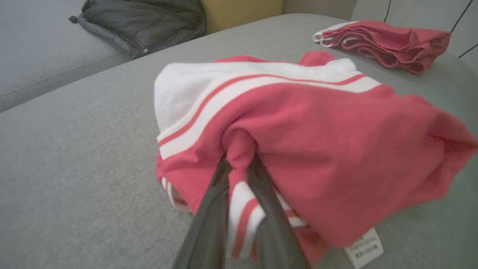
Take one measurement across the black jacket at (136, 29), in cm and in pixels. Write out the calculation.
Real size: about 27.8 cm
Edges: (86, 29), (205, 29)
Apparent size = 205 - 86 = 119 px
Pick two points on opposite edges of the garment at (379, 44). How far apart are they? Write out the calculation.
Real size: about 5.4 cm
Edges: (377, 60), (383, 22)
Apparent size = sqrt((383 - 377)^2 + (60 - 22)^2) = 38 px
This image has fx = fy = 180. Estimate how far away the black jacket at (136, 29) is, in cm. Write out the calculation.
Depth = focal length * real size / apparent size = 180 * 27.8 / 119 = 42.1 cm
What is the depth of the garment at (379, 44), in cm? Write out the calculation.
Depth = focal length * real size / apparent size = 180 * 5.4 / 38 = 25.6 cm
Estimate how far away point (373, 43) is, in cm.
25.4
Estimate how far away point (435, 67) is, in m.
0.287
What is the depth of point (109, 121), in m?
0.177
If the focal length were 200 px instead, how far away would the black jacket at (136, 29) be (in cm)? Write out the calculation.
Depth = focal length * real size / apparent size = 200 * 27.8 / 119 = 46.7 cm
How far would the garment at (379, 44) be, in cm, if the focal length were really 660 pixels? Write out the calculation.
Depth = focal length * real size / apparent size = 660 * 5.4 / 38 = 93.8 cm
